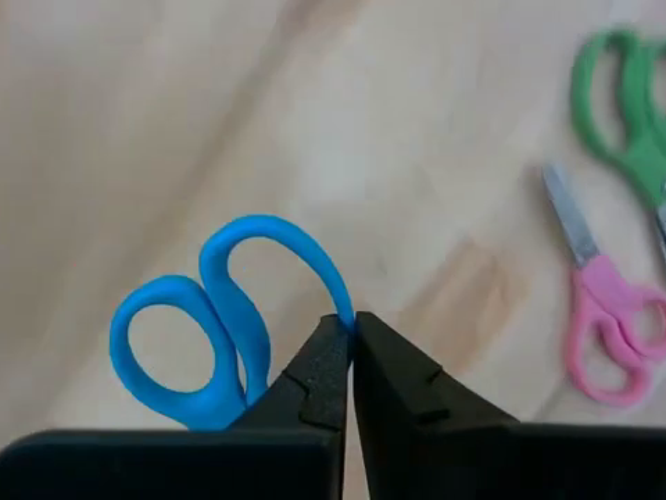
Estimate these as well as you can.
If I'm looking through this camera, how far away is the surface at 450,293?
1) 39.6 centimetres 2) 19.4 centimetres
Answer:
2)
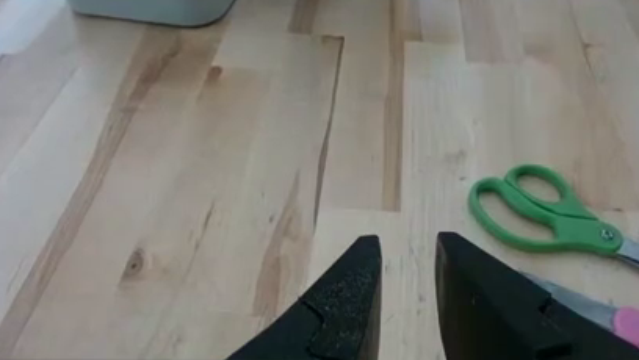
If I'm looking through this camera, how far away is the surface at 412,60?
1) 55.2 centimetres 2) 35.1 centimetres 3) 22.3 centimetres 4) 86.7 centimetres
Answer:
2)
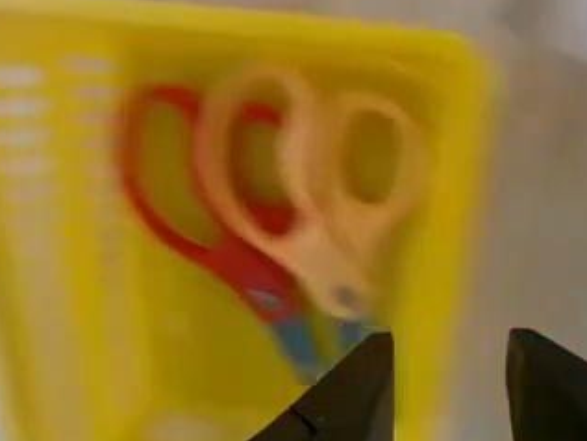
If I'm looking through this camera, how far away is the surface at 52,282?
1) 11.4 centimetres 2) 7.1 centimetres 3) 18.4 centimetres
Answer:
3)
